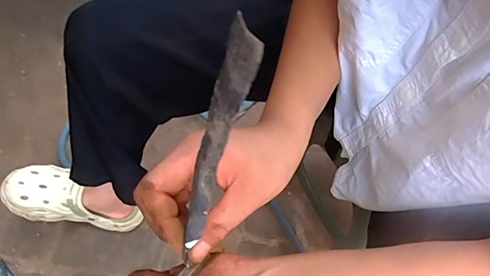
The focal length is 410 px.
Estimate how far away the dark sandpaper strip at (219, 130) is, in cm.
21.8
